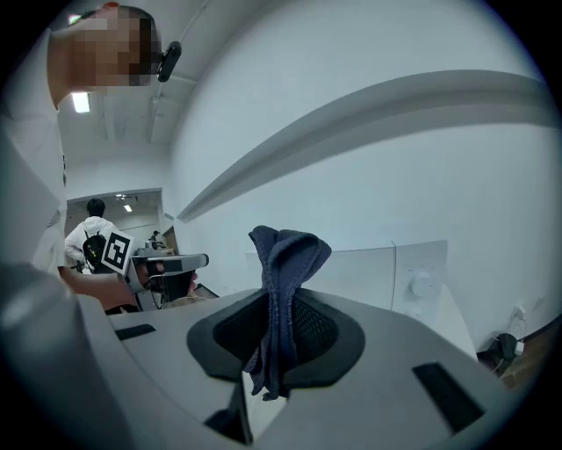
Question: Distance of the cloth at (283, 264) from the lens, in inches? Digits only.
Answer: 4.0

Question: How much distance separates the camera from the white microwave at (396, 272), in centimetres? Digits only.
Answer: 17.6

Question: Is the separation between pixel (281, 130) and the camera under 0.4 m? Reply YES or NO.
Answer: NO

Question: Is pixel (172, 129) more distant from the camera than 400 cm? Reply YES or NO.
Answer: NO

